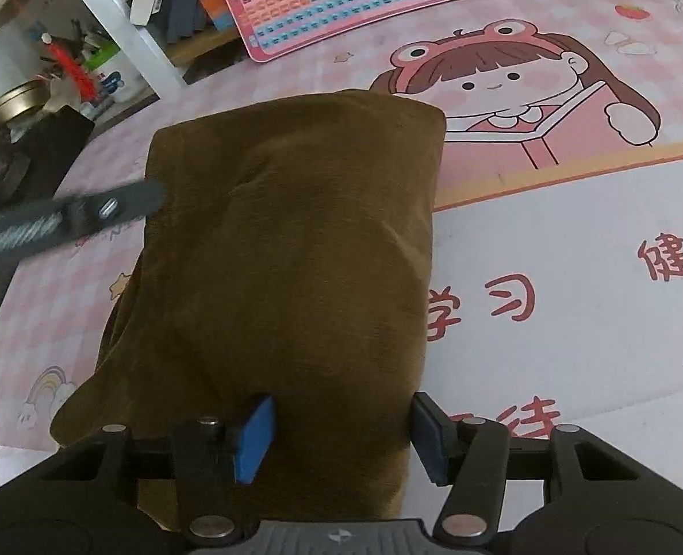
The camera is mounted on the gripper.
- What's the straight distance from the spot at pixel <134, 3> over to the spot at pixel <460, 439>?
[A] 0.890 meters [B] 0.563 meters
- B
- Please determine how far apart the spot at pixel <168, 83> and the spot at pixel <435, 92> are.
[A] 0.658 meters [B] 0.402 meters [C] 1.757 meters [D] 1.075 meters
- B
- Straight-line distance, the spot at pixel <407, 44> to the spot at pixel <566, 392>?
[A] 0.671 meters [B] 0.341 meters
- B
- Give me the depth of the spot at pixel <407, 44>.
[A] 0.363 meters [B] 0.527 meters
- A
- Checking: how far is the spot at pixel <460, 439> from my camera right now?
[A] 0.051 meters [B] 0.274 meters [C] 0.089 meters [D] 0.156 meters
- C
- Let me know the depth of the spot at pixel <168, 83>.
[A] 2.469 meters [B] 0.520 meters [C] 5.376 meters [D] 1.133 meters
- B
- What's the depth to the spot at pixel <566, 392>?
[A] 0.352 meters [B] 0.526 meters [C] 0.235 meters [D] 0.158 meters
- D
